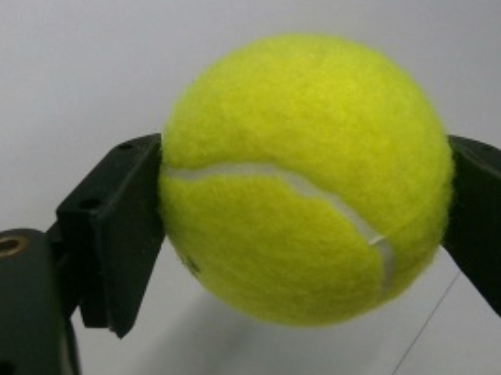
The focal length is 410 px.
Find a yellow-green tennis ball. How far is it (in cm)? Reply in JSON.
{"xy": [308, 165], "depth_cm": 7.8}
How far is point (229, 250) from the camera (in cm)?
8.7
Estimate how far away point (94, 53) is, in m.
0.22
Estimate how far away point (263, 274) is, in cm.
8.6
